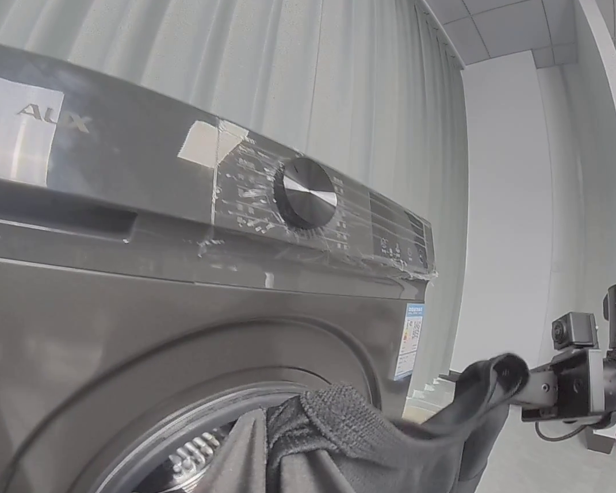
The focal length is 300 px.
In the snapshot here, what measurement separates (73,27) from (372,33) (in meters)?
1.41

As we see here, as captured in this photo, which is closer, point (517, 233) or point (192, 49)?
point (192, 49)

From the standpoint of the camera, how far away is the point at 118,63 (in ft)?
1.87

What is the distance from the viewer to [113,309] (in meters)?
0.15

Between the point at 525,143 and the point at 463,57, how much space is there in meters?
1.08

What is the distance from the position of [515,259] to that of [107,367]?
2.70 m

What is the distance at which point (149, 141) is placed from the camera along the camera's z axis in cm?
15.9

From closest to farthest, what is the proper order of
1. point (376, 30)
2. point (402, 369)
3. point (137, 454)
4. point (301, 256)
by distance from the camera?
point (137, 454), point (301, 256), point (402, 369), point (376, 30)

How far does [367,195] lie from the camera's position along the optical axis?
329mm

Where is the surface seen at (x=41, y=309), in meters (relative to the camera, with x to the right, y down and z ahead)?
(-0.140, 0.033, 0.119)

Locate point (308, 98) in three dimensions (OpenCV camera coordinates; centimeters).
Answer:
(1.0, -54.3, 103.9)

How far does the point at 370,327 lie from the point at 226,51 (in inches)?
34.50

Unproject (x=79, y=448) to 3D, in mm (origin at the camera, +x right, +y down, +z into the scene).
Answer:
(-146, 134, 136)

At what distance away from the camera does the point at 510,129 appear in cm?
231.2

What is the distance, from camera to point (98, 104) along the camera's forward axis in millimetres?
138

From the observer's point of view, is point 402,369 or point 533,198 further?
point 533,198

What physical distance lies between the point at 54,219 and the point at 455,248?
8.202ft

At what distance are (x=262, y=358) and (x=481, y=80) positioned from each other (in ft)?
10.89

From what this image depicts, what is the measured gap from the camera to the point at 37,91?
0.11 m

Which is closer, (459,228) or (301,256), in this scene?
(301,256)

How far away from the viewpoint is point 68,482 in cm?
12.7

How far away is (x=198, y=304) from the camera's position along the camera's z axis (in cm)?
18.7

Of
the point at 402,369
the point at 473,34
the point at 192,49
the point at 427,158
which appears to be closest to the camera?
the point at 402,369
